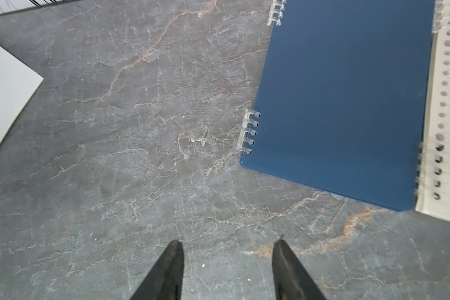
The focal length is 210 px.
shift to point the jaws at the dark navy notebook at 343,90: 116 millimetres right, 27 millimetres up
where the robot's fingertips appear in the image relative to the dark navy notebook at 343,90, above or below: below
